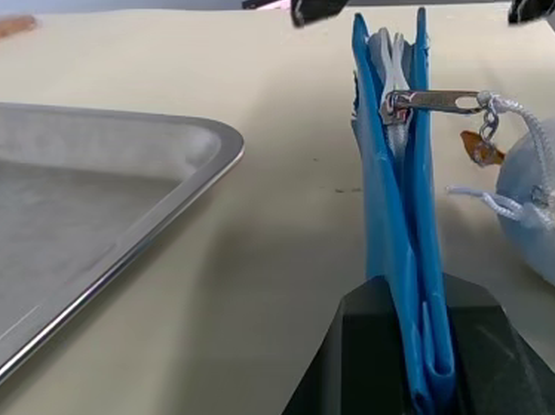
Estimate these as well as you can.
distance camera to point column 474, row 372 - 6.2 cm.
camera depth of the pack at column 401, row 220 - 8.5 cm.
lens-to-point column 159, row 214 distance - 22.4 cm.
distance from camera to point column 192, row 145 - 30.0 cm.
